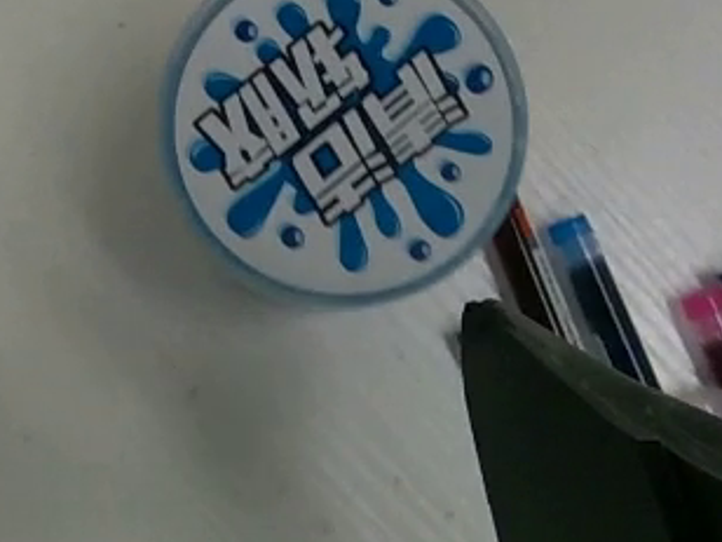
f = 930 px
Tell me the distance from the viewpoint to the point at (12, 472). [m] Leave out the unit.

0.212

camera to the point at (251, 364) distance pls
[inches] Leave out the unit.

8.7

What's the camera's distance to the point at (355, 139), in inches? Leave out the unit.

6.2

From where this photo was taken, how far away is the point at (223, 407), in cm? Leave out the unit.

21.9

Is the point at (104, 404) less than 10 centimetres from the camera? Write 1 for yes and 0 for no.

0

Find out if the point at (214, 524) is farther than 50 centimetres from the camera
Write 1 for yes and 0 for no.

0

